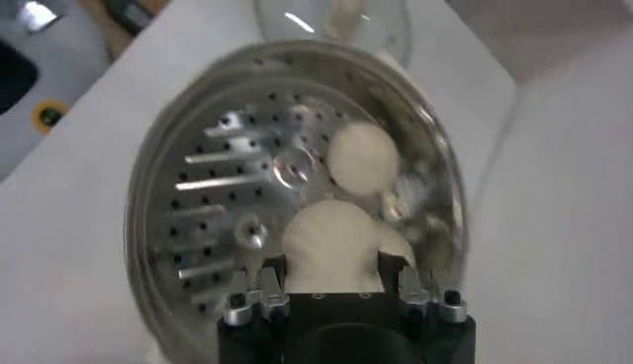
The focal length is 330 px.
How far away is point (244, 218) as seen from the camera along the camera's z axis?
11.95 inches

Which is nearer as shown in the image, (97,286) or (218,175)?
(218,175)

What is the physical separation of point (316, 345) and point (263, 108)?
244 mm

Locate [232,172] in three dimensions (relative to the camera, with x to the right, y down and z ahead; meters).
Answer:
(-0.080, -0.014, 0.303)

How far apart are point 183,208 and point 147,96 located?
0.215m

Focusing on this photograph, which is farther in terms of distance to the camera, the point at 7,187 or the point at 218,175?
the point at 7,187

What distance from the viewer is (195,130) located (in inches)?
11.34

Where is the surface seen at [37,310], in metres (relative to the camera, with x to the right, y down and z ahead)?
(-0.308, 0.133, 0.352)

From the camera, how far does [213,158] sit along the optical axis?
0.297m

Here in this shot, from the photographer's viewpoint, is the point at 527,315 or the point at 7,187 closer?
the point at 7,187

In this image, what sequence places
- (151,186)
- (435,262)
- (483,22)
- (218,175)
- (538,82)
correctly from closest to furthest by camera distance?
(151,186) < (218,175) < (435,262) < (538,82) < (483,22)

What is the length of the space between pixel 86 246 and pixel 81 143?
121mm

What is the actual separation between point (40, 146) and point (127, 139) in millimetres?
87

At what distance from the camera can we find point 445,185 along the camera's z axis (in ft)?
1.106

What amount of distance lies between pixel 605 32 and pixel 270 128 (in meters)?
0.708

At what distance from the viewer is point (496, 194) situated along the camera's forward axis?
1.978 ft

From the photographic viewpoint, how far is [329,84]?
335 mm

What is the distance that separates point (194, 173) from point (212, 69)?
3.85 inches

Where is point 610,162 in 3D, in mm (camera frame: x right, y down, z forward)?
(427, -37, 471)

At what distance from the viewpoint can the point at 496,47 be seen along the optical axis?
35.18 inches

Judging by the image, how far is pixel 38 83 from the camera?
0.773m

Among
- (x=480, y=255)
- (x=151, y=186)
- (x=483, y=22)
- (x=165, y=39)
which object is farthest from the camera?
(x=483, y=22)

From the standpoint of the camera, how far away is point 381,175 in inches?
12.43
